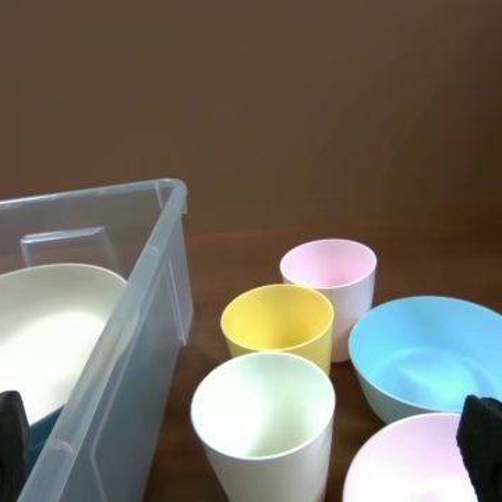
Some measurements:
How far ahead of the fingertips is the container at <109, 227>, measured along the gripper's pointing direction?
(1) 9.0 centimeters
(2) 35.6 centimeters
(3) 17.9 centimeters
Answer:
(2)
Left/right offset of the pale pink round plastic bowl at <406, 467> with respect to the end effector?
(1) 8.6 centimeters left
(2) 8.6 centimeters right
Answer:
(2)
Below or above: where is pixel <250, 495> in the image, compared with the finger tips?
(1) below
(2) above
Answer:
(1)
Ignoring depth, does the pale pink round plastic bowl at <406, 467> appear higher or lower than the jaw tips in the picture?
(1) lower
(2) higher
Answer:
(1)
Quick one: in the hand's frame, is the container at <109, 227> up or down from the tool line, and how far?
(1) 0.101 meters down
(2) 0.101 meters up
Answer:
(1)
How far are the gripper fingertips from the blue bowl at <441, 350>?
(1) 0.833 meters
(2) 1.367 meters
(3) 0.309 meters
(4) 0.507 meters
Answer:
(3)
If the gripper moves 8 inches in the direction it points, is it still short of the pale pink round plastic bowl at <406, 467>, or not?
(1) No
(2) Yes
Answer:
(1)
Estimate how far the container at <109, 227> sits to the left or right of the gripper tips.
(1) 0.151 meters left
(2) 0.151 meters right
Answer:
(1)
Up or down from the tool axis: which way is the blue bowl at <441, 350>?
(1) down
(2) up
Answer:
(1)
